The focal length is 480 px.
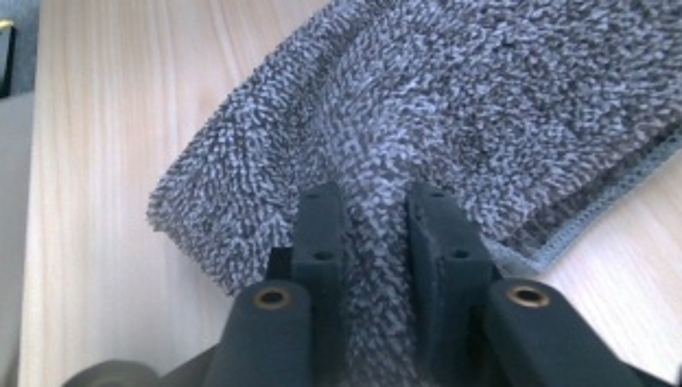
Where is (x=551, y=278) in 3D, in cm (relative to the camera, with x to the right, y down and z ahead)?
(5.6, 2.3, 12.6)

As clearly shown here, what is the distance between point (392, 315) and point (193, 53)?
15.3cm

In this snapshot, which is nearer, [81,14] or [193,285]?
[193,285]

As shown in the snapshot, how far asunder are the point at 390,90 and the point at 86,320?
116mm

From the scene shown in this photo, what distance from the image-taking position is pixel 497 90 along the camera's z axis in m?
0.12

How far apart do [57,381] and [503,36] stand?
0.16 m

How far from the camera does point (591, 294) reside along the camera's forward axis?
0.13m

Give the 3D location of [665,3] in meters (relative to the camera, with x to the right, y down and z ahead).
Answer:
(0.077, -0.045, 0.114)

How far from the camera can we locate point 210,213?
0.11m

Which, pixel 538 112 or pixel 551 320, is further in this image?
pixel 538 112

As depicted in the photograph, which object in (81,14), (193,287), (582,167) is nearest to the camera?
(582,167)

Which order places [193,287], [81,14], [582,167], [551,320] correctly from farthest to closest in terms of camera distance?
1. [81,14]
2. [193,287]
3. [582,167]
4. [551,320]

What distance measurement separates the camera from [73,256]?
0.16m

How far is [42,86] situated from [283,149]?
14.8 cm

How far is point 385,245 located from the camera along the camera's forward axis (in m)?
0.09

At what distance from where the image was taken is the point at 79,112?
19.0 cm

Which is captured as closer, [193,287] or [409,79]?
[409,79]

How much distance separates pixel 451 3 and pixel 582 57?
0.136 ft

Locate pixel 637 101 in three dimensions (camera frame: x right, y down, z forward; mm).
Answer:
(65, -20, 106)

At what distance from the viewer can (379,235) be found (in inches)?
3.64

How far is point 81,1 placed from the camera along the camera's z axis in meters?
0.23

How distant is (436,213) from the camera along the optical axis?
8.7 centimetres

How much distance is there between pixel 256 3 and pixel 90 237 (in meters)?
0.12
